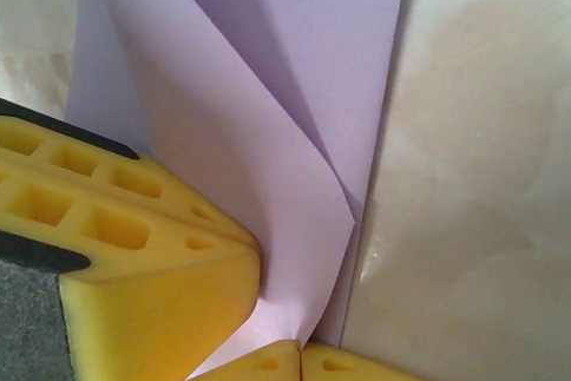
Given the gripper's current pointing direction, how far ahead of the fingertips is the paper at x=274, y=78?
16 mm

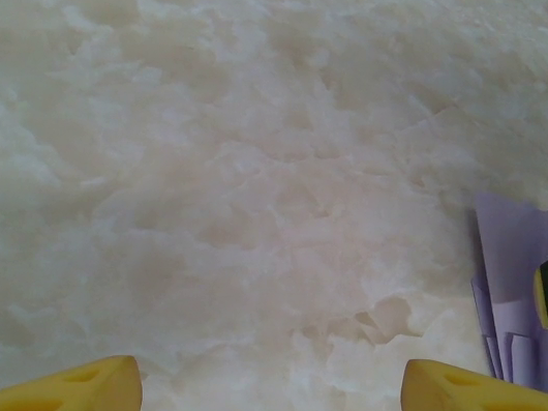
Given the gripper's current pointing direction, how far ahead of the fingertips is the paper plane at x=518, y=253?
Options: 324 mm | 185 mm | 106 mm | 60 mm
185 mm

